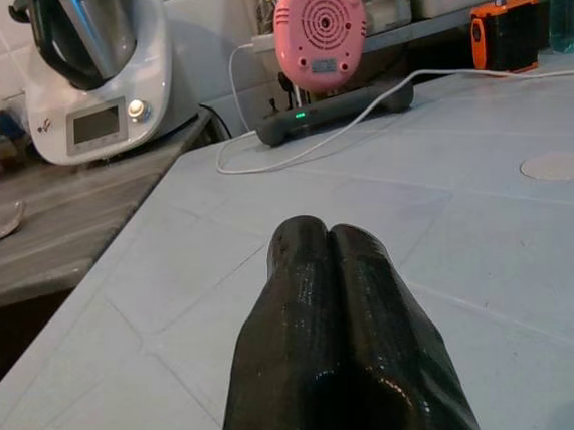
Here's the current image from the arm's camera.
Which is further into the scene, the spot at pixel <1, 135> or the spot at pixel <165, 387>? The spot at pixel <1, 135>.
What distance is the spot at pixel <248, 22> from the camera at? 901 millimetres.
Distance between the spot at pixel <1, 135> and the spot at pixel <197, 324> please 932 millimetres.
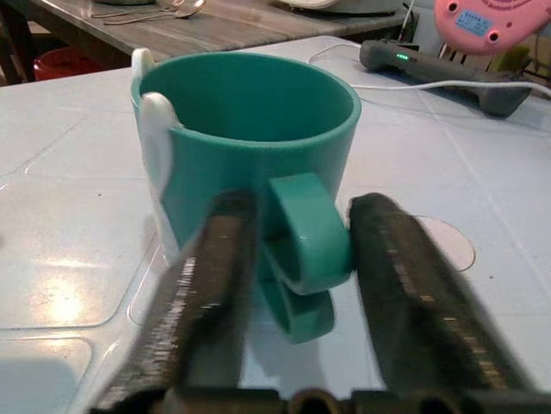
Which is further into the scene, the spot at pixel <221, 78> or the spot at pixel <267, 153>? The spot at pixel <221, 78>.
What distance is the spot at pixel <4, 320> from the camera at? 149 millimetres.
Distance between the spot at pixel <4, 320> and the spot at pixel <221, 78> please 143 millimetres.
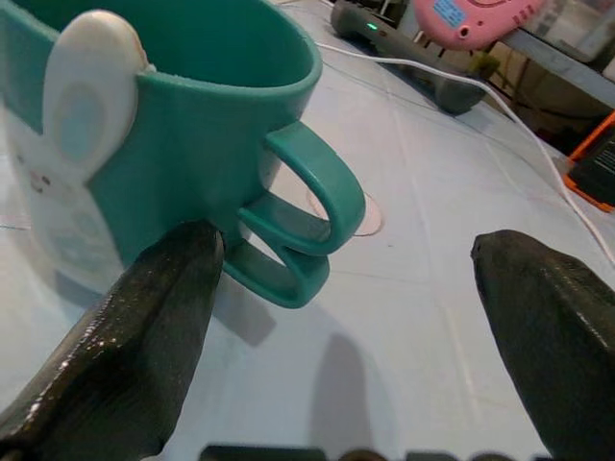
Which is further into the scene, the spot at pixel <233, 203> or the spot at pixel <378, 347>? The spot at pixel <378, 347>.
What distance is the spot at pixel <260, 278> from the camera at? 113 millimetres.
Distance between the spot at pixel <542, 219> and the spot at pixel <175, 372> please 329 millimetres.
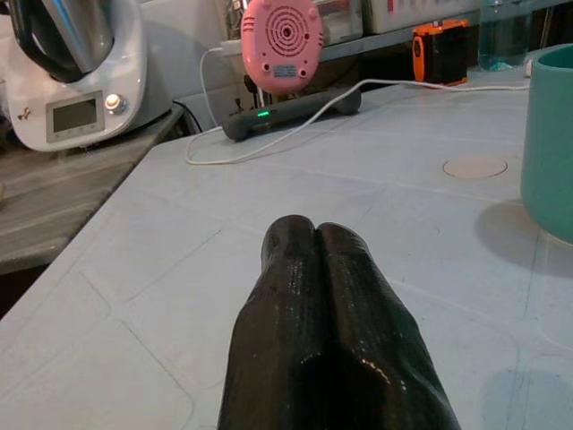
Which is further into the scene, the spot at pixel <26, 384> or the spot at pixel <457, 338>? The spot at pixel <26, 384>.
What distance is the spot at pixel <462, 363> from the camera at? 151 millimetres.
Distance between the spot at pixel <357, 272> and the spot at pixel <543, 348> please 128 millimetres.
